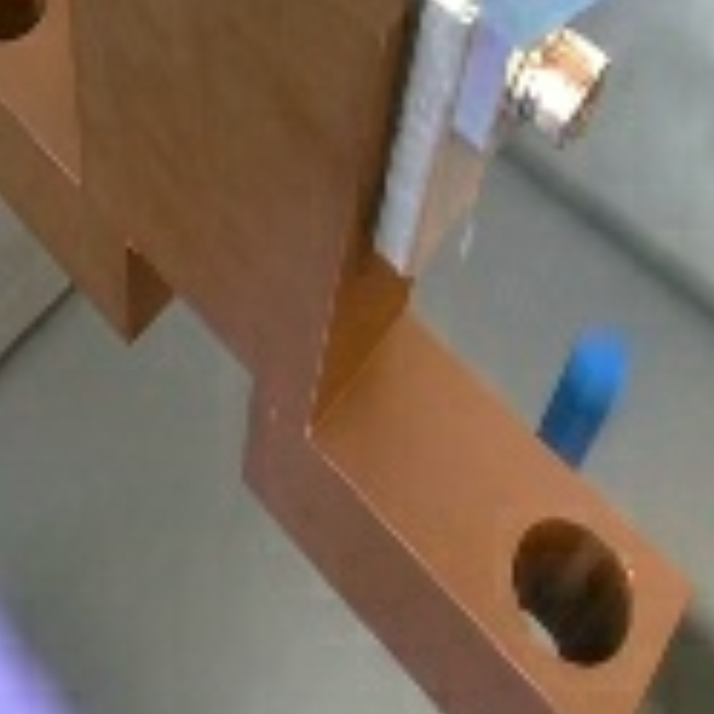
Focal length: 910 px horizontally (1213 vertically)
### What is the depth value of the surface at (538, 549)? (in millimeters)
About 183 mm

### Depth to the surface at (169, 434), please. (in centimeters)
About 43.8 cm

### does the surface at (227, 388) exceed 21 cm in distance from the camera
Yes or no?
Yes

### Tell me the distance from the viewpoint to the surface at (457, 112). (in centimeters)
About 12.0 cm

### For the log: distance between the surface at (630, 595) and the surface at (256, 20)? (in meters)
About 0.101 m

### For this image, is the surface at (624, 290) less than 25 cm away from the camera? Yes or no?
No

